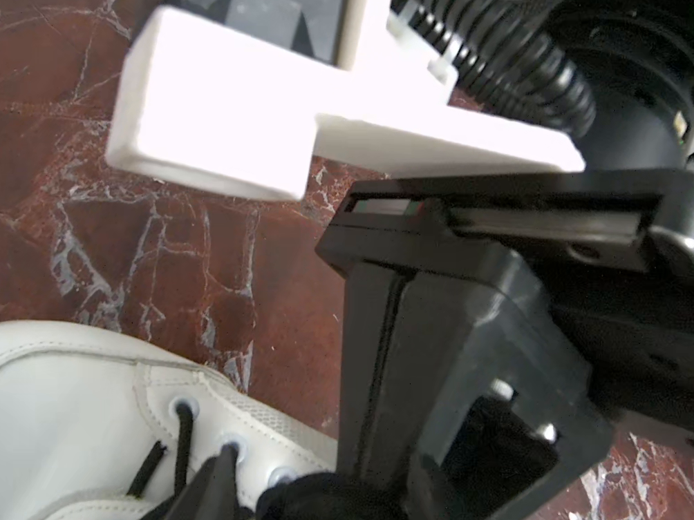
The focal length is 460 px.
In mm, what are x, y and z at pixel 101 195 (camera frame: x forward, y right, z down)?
(225, -124, -30)

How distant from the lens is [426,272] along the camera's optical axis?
110 millimetres

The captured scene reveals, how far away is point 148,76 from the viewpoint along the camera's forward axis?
6.0cm

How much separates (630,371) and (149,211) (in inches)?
8.30

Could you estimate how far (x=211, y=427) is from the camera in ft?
0.50

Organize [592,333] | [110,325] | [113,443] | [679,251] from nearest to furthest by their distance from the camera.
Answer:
[679,251] < [592,333] < [113,443] < [110,325]

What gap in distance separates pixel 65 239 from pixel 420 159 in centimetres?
18.6

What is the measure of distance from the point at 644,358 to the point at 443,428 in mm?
44

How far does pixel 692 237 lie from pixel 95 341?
0.17 metres

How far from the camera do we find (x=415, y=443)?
0.329ft

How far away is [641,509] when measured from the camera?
0.945 feet

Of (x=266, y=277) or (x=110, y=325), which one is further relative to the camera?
(x=266, y=277)

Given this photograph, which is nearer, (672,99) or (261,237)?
(672,99)

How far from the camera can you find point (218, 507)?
84 millimetres

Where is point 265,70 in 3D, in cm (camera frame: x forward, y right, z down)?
(6.7, -1.2, -2.7)

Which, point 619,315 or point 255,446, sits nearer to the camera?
point 619,315

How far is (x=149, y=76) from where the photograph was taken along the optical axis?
0.195 feet

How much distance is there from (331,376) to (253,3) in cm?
19.5

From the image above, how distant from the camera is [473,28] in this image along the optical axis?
0.09m

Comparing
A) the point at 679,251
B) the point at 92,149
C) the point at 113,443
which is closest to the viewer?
the point at 679,251

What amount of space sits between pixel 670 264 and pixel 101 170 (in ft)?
0.78

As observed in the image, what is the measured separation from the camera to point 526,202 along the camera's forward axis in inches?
4.12

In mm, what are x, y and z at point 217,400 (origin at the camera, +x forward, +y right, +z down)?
(158, -44, 43)
